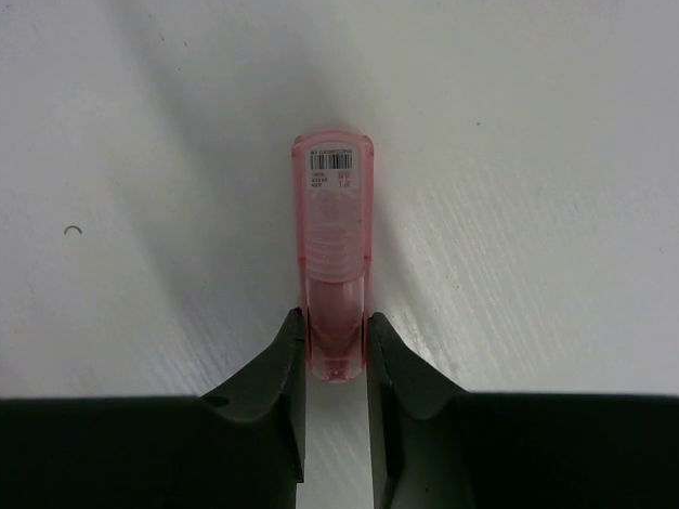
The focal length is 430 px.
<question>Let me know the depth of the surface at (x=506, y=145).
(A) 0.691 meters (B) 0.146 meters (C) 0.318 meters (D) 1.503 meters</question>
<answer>(B) 0.146 meters</answer>
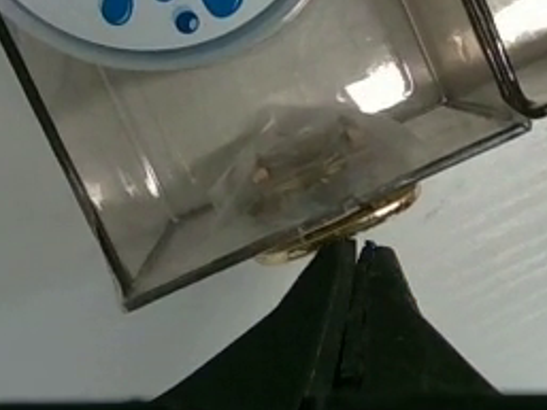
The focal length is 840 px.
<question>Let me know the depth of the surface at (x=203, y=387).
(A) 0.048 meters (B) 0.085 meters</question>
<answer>(B) 0.085 meters</answer>
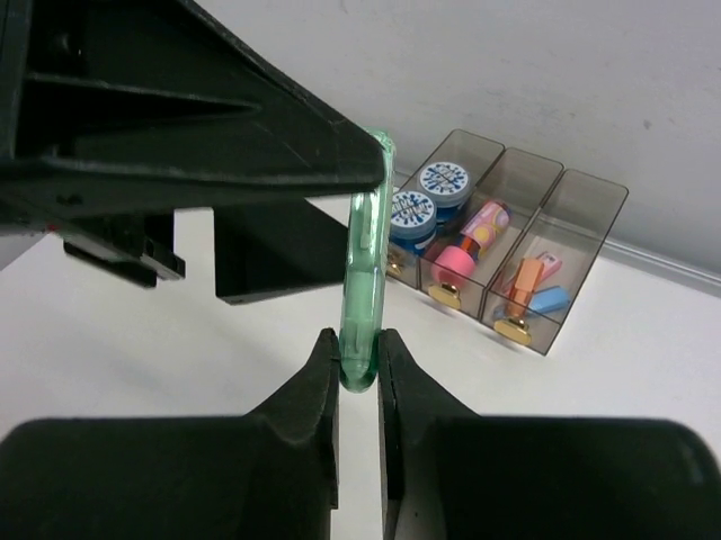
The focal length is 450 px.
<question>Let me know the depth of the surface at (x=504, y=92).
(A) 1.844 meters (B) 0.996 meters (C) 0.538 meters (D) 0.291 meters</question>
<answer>(C) 0.538 meters</answer>
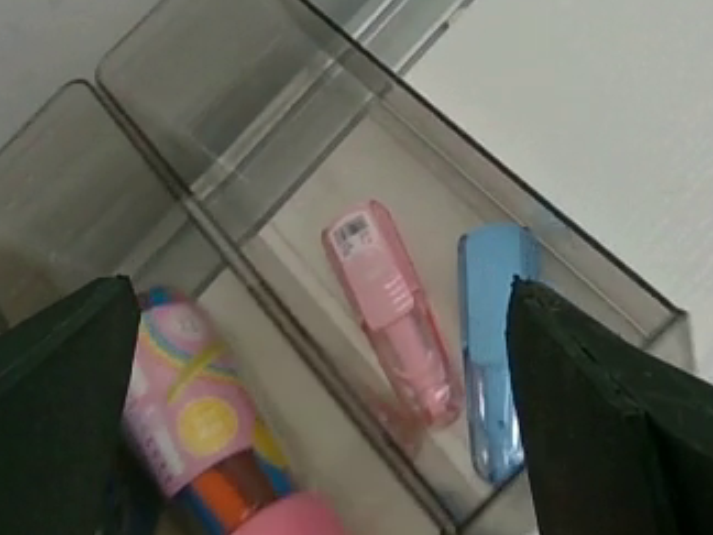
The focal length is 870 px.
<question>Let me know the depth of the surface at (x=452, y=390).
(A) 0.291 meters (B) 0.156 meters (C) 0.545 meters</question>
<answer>(A) 0.291 meters</answer>
